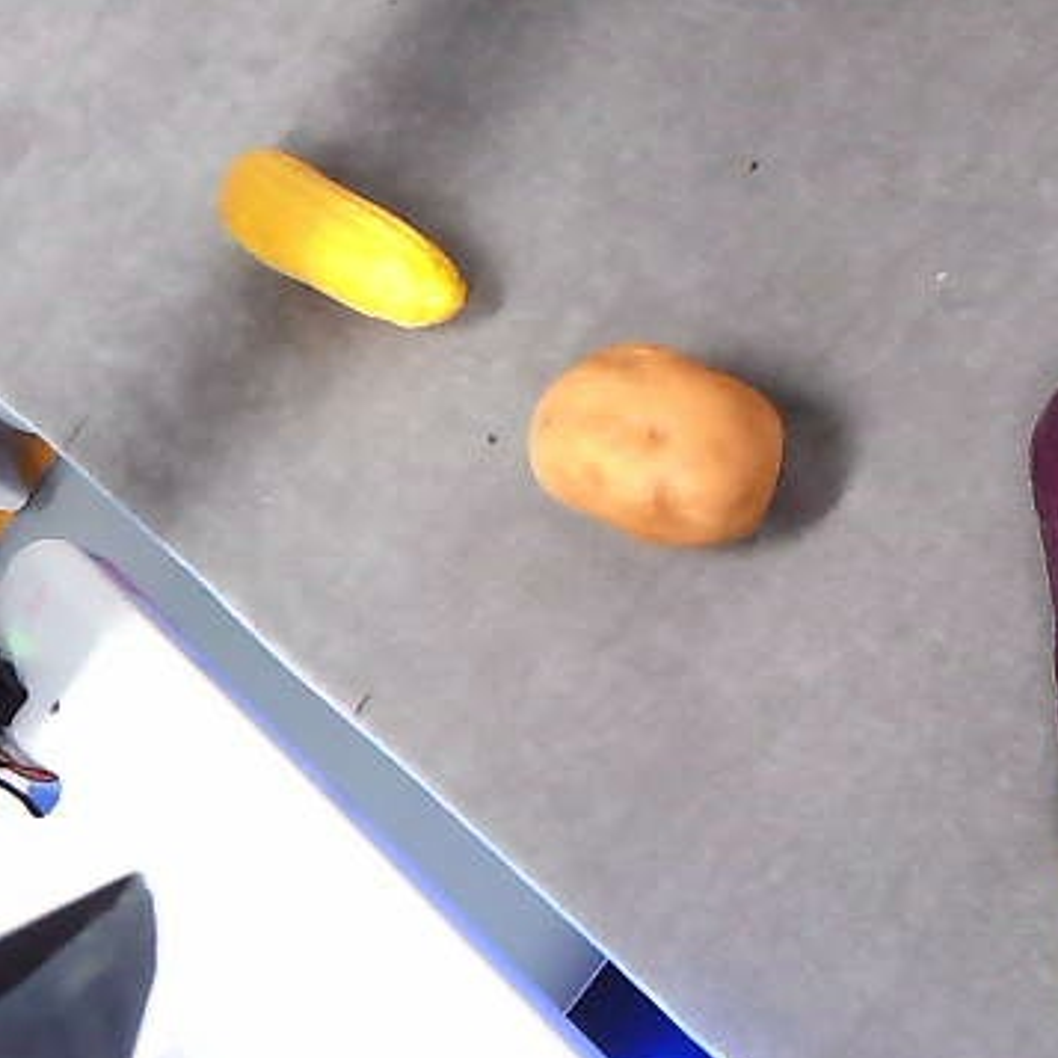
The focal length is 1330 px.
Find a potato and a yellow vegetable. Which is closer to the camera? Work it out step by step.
Potato: at (653, 443), depth ≈ 42.0 cm
Yellow vegetable: at (330, 238), depth ≈ 52.6 cm
Comparison: 42.0 < 52.6
Answer: potato
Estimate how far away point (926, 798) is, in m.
0.41
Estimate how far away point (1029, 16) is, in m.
0.47
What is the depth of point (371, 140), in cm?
58.6
